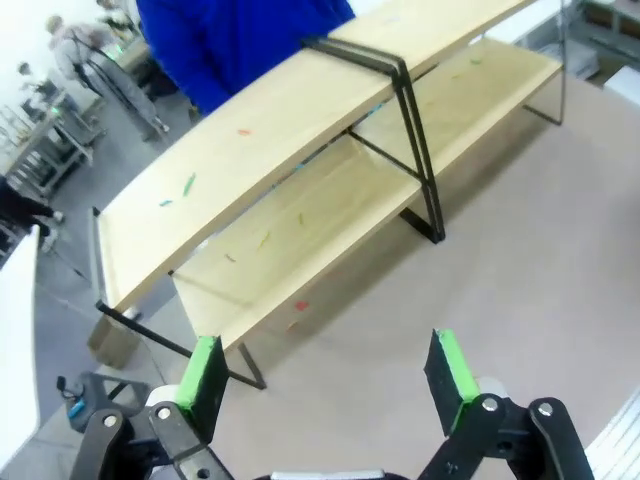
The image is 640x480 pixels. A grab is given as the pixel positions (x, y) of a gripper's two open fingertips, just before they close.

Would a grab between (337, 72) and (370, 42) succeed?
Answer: Yes

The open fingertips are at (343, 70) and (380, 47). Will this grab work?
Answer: Yes

